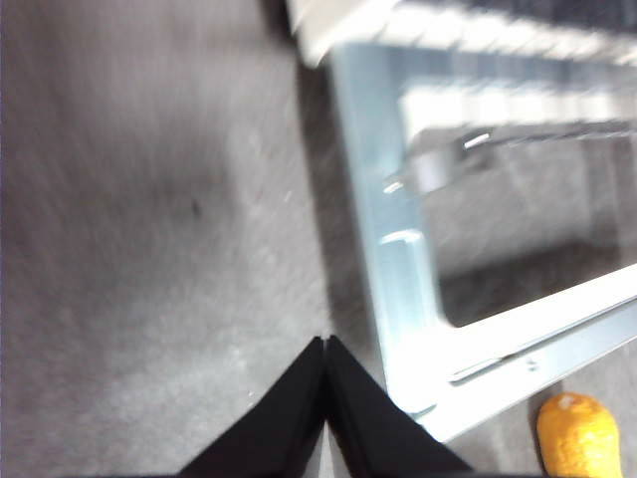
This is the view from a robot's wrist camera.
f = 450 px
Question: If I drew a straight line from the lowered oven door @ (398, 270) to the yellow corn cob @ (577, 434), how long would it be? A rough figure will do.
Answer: Roughly 173 mm.

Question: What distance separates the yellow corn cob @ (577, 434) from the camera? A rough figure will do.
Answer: Roughly 257 mm.

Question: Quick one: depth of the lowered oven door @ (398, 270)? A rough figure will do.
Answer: Roughly 173 mm.

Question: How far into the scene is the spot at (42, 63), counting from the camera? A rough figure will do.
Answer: Roughly 155 mm.

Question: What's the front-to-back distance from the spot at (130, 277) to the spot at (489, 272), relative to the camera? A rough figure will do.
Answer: Roughly 98 mm.

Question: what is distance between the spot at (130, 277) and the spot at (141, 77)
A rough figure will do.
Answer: Roughly 75 mm.

